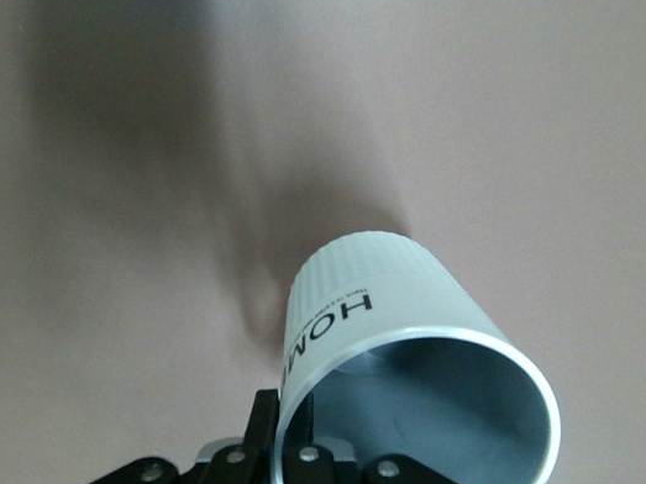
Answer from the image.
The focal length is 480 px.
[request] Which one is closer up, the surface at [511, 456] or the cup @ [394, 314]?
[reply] cup @ [394, 314]
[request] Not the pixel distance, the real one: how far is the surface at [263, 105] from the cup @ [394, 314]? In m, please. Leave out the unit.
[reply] 0.145
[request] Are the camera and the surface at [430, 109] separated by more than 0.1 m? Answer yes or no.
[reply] Yes
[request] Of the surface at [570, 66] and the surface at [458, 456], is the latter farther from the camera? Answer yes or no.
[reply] No
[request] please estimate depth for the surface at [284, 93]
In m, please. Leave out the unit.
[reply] 0.236
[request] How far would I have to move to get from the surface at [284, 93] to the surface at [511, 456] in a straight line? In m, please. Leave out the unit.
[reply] 0.183
